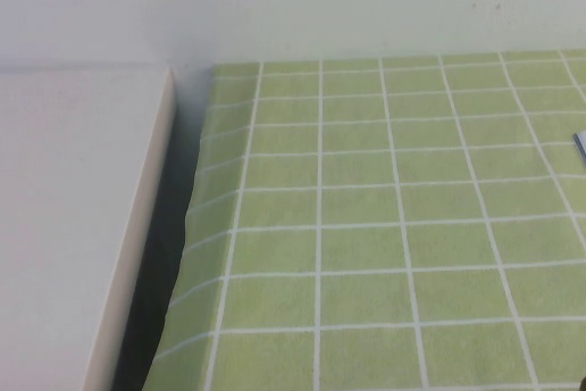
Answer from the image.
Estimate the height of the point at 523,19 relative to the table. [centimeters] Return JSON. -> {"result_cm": 2.7}
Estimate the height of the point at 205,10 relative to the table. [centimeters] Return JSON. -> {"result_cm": 4.5}
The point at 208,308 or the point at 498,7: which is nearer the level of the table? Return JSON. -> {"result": "point at 208,308"}
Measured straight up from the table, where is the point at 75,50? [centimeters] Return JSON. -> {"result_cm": 1.6}
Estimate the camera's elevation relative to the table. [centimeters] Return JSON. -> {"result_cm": 24.9}
